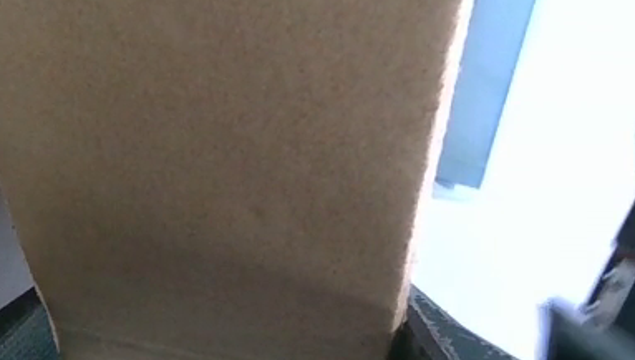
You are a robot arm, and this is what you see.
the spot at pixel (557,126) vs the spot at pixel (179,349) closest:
spot at pixel (179,349)
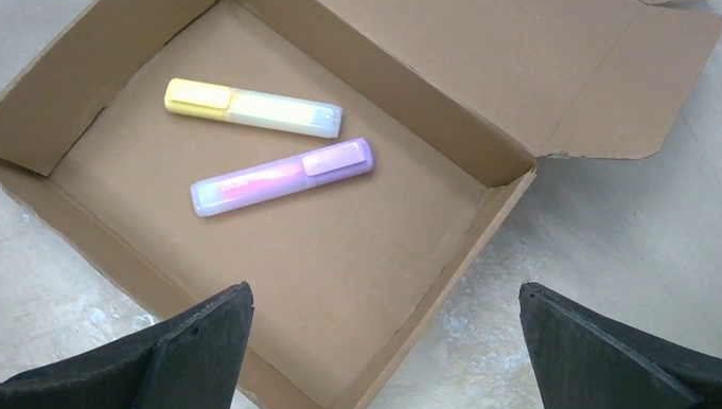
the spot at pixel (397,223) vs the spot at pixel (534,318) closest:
spot at pixel (534,318)
